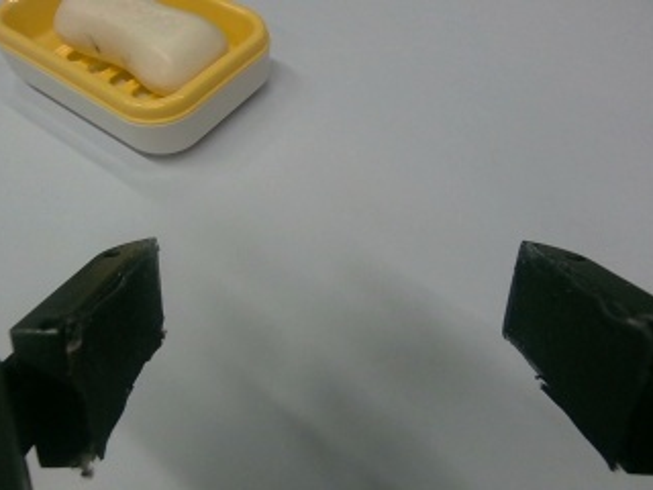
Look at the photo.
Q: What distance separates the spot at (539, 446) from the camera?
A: 165 mm.
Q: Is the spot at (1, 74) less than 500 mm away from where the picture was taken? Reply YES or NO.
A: YES.
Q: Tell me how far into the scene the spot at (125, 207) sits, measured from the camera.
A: 201 mm.
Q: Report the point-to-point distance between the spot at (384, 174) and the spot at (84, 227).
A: 146 mm.
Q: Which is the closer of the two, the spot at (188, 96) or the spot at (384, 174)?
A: The spot at (188, 96).
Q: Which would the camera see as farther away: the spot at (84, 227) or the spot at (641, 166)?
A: The spot at (641, 166).
